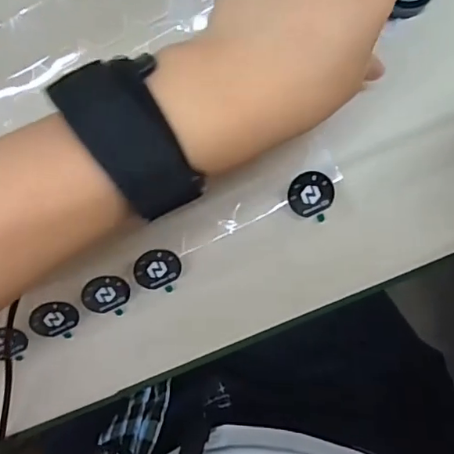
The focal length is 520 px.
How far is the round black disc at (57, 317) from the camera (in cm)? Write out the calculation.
Edges: (29, 319), (79, 319)
True size ≈ 2.6 cm
Apparent size = 79 − 29 = 50 px
Depth = focal length × true size / apparent size = 520 × 2.6 / 50 = 27.0 cm
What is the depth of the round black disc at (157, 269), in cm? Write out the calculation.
Edges: (132, 270), (181, 270)
True size ≈ 2.5 cm
Apparent size = 181 − 132 = 49 px
Depth = focal length × true size / apparent size = 520 × 2.5 / 49 = 26.5 cm
